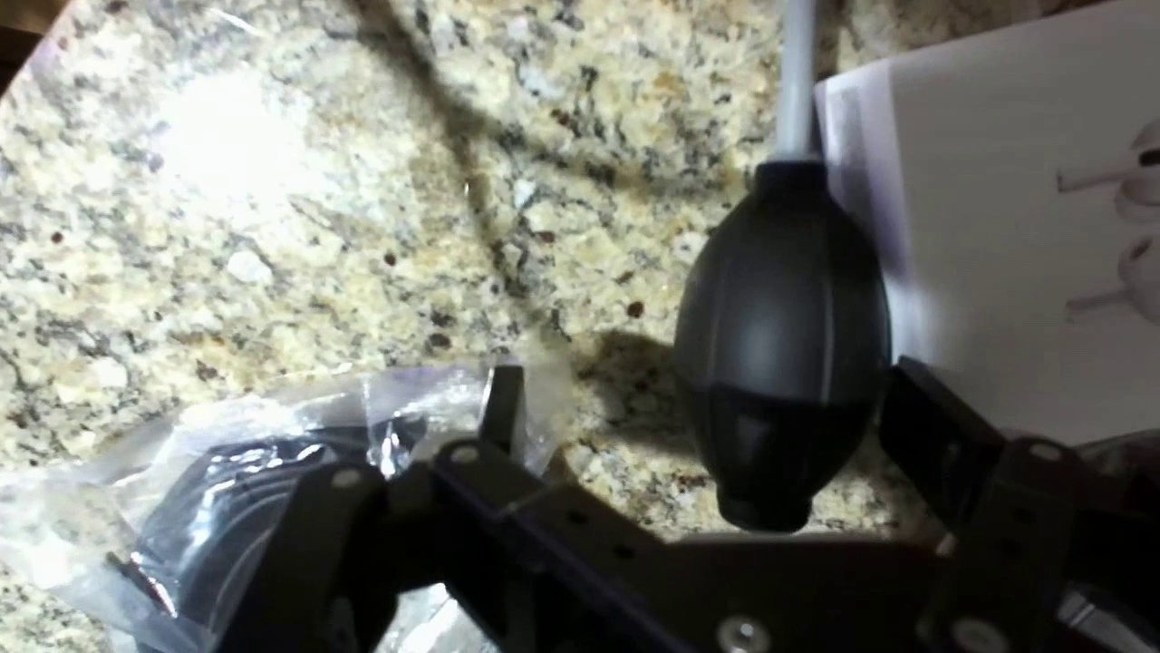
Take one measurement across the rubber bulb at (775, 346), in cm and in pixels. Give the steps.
Real span ≈ 4.9 cm
Edge pixels: (674, 346), (889, 346)
Apparent span = 889 - 674 = 215 px
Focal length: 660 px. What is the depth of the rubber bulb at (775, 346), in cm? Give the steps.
Distance = focal length × real span / apparent span = 660 × 4.9 / 215 = 15.0 cm
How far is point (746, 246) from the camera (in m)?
0.155
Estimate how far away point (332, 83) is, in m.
0.186
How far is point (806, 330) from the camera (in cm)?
14.6
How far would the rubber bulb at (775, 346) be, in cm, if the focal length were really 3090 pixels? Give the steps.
Distance = focal length × real span / apparent span = 3090 × 4.9 / 215 = 70.4 cm
